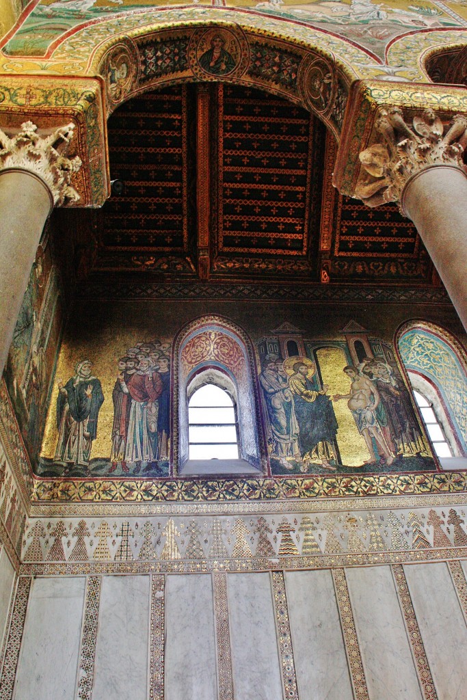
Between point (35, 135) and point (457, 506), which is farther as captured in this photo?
point (457, 506)

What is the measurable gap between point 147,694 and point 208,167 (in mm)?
7124

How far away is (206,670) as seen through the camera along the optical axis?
5930 millimetres

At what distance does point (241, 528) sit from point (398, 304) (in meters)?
4.67

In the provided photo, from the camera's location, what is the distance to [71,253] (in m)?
9.41

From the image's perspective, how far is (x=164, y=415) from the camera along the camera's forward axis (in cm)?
812

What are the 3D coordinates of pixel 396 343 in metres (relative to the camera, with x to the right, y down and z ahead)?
(2.42, -0.10, 9.31)

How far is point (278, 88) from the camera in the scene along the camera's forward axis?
7.54 meters

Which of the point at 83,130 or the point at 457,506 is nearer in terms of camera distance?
the point at 83,130

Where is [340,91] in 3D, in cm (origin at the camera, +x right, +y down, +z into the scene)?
(117, -282, 683)

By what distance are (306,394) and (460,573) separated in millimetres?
2922

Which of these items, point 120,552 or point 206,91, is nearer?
point 120,552

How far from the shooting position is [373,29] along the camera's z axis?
756 cm

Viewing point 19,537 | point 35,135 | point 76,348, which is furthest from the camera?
point 76,348

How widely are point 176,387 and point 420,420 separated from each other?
327cm

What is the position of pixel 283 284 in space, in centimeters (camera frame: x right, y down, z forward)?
(80, -105, 1004)

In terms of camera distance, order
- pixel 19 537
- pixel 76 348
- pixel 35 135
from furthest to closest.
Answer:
pixel 76 348
pixel 19 537
pixel 35 135

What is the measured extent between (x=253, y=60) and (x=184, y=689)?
6.80m

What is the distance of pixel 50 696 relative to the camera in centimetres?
566

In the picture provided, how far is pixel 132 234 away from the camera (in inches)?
398

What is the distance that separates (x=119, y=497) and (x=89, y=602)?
4.08 feet

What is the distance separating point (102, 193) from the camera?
6.23m

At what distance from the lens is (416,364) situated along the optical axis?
958 cm
